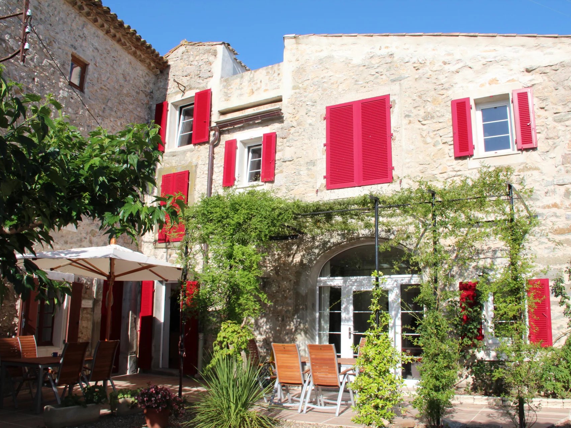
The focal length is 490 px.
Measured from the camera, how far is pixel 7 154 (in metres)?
3.48

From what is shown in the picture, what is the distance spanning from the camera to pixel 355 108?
8435 millimetres

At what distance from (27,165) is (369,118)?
593cm

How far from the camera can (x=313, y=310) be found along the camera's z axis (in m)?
8.37

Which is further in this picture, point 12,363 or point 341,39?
point 341,39

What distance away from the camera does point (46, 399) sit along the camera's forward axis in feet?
21.9

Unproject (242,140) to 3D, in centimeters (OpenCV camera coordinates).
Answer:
(-84, -144, 964)

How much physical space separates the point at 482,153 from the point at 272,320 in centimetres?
437

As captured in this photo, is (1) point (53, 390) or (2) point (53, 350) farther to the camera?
(2) point (53, 350)

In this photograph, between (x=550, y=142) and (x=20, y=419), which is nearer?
(x=20, y=419)

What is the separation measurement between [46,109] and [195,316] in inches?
191

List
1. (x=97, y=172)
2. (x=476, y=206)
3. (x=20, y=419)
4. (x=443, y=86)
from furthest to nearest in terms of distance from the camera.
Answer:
(x=443, y=86), (x=476, y=206), (x=20, y=419), (x=97, y=172)

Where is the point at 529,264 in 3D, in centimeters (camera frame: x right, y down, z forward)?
(284, 59, 568)

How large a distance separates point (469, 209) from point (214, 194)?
4.97 metres

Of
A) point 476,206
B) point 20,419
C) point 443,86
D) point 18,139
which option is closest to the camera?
point 18,139

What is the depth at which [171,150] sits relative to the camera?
10678 mm

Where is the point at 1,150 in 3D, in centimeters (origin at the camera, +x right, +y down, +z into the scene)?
(-186, -41, 328)

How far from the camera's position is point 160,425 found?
5130mm

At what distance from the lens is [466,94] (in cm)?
755

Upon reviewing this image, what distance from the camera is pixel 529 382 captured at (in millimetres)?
4962

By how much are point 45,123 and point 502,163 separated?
601 centimetres

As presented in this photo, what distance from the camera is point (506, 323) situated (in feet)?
17.9

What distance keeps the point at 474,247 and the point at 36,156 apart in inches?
221
